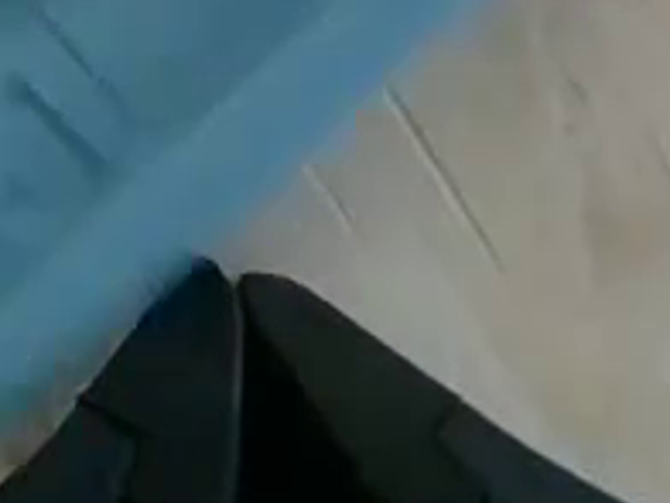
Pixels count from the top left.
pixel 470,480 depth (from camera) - 2.7 inches
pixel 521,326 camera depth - 4.3 inches
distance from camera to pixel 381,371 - 3.3 inches
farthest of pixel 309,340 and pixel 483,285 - pixel 483,285
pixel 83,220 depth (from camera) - 4.1 inches
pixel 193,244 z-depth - 4.0 inches
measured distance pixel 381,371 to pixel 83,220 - 1.4 inches
